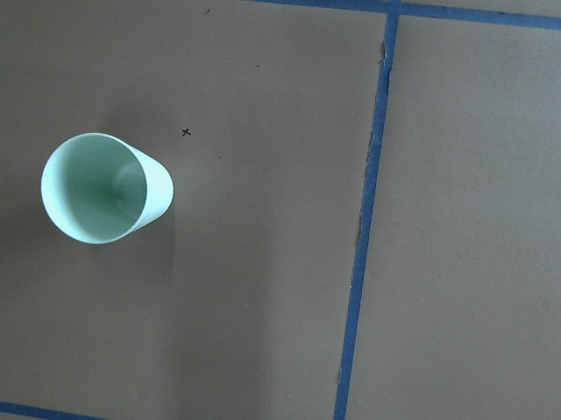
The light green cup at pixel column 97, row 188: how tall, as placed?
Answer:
3.1 inches
